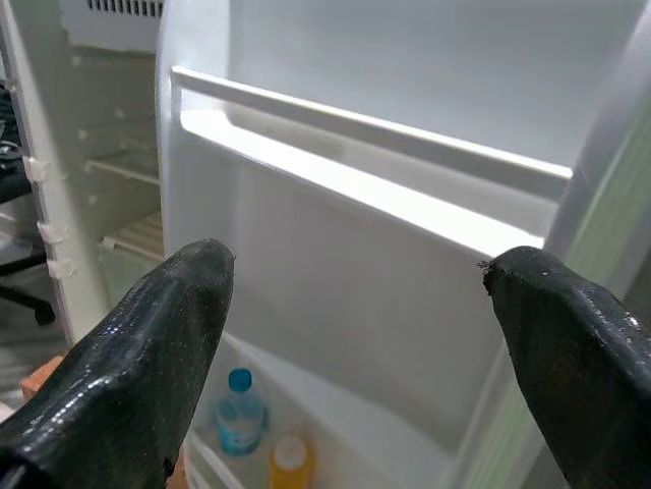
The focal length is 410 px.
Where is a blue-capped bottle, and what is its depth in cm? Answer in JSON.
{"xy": [240, 415], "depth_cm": 52.2}
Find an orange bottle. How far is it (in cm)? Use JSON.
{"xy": [290, 465], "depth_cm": 47.8}
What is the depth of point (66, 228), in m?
0.760
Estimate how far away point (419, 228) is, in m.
0.226
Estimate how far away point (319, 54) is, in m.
0.323
